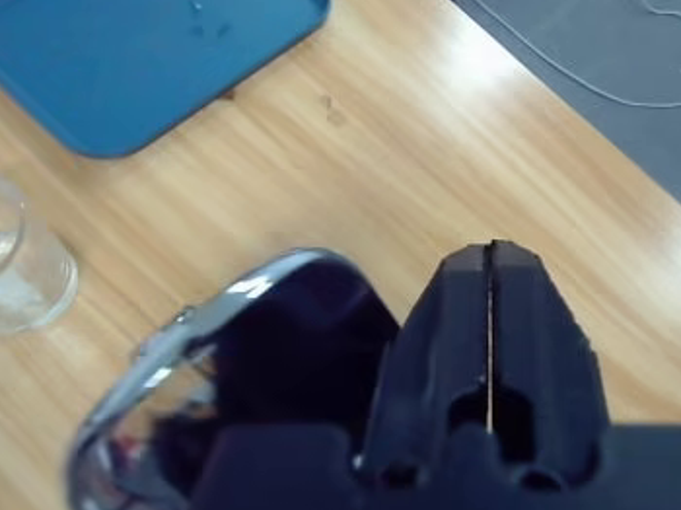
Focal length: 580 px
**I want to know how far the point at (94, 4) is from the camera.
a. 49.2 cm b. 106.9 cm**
a

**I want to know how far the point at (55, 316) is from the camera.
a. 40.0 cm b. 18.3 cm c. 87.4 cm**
a

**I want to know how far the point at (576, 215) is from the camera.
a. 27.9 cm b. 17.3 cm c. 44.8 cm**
c

